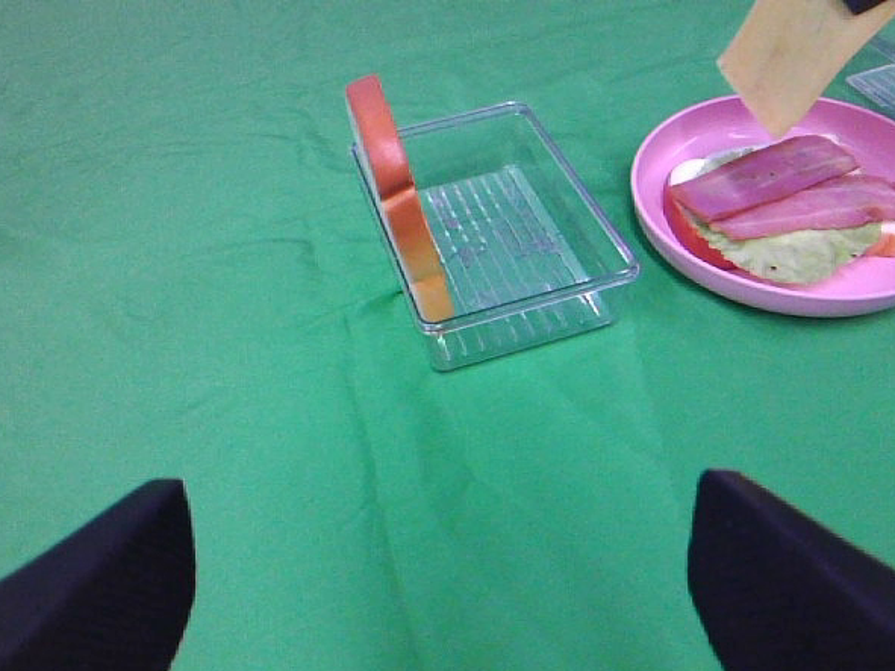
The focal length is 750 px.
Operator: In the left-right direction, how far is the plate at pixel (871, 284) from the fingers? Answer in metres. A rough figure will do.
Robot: 0.27 metres right
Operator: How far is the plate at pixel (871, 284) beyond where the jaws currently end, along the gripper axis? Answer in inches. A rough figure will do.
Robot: roughly 13 inches
